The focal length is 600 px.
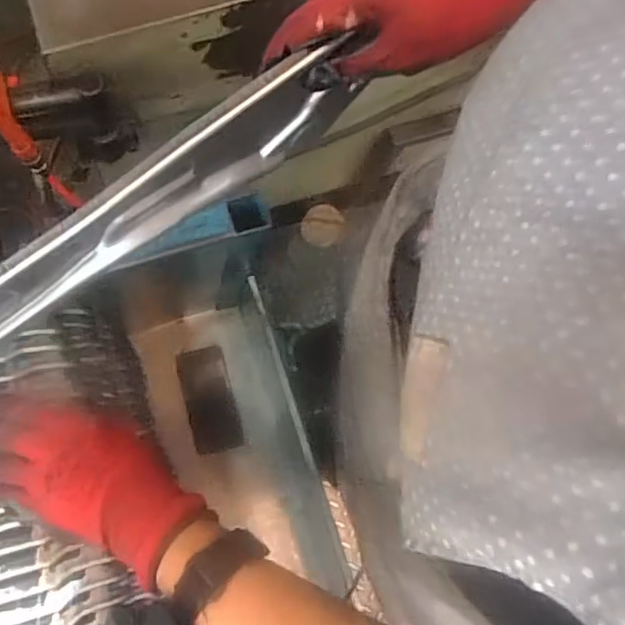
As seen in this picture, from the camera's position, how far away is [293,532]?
91.7cm

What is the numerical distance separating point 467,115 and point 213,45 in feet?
1.32

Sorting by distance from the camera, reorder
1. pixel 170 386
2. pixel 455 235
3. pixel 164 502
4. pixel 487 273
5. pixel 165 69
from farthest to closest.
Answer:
pixel 170 386 > pixel 165 69 > pixel 164 502 > pixel 455 235 > pixel 487 273

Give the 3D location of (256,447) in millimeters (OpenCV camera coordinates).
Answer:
(-96, 204, 923)

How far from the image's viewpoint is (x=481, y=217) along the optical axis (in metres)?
0.23

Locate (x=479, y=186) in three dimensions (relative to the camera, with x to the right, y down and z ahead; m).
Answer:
(0.058, -0.047, 0.241)

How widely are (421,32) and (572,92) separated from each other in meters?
0.14

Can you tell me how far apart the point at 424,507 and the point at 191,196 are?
267 millimetres

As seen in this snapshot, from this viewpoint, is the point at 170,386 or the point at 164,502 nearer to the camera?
the point at 164,502

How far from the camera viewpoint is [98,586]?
1.392 feet

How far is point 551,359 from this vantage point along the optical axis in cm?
19.7

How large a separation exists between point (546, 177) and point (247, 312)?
29.42 inches

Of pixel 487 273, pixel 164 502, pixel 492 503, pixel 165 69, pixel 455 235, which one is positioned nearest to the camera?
pixel 492 503

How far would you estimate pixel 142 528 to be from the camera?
38.6 centimetres

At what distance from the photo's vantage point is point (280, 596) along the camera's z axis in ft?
1.11

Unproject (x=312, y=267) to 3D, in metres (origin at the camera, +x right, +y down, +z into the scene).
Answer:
(-0.015, -0.099, 1.330)

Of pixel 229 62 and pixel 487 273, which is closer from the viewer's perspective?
pixel 487 273

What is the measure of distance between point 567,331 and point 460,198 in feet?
0.26

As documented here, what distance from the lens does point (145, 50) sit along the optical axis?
1.822 ft

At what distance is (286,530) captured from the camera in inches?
35.97

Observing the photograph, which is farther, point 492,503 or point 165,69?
point 165,69

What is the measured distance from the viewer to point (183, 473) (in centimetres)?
88.4
